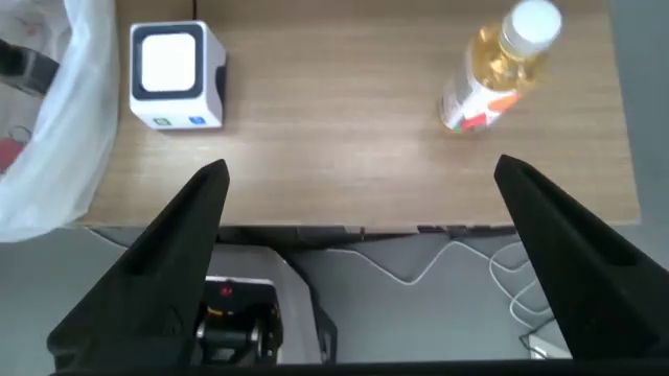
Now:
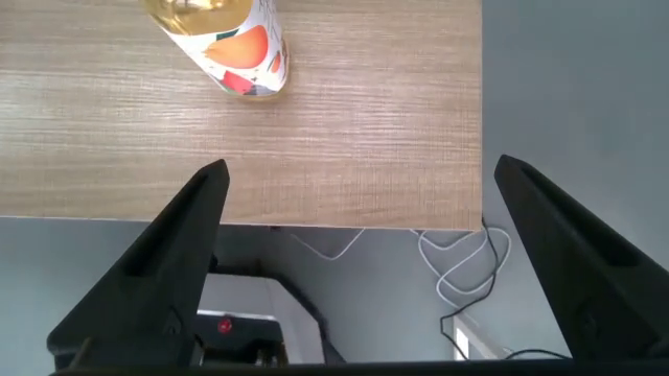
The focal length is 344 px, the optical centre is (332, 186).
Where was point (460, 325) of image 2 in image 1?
[540, 344]
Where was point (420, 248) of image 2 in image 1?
[491, 270]
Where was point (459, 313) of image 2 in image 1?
[534, 333]
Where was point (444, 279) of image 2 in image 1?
[516, 300]
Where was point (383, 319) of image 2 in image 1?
[461, 341]
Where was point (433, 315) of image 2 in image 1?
[511, 334]
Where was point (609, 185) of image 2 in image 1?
[661, 207]
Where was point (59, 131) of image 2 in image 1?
[316, 162]
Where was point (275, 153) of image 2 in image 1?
[483, 173]
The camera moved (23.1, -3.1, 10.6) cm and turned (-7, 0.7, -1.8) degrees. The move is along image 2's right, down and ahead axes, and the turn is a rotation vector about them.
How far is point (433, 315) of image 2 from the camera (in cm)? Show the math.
Match in image 1: (511, 334)
Lens distortion: small
Corrected for the turn = (511, 334) rotated by (7, -0.7, 1.8) degrees = (494, 291)
Shift in x = 494 - 433 = 61 px
Pixels from centre = 494 - 332 = 162 px
Depth = (focal length * move right - pixels from centre * move ahead) / shift = (344 * 23.1 - 162 * 10.6) / 61 = (7946.4 - 1717.2) / 61 = 6229.2 / 61 = 102.1 cm
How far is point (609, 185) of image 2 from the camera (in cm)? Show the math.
Match in image 1: (661, 207)
Lens distortion: small
Corrected for the turn = (661, 207) rotated by (7, -0.7, 1.8) degrees = (652, 175)
Shift in x = 652 - 609 = 43 px
Pixels from centre = 652 - 332 = 320 px
Depth = (focal length * move right - pixels from centre * move ahead) / shift = (344 * 23.1 - 320 * 10.6) / 43 = (7946.4 - 3392) / 43 = 4554.4 / 43 = 105.9 cm
